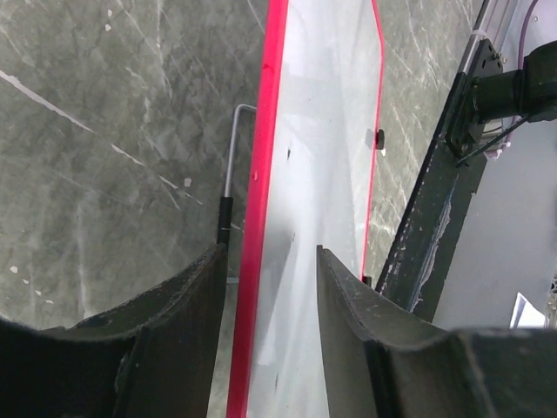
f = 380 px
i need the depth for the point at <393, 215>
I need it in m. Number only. 0.452
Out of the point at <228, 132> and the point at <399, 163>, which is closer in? point at <228, 132>
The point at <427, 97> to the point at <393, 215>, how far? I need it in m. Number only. 0.171
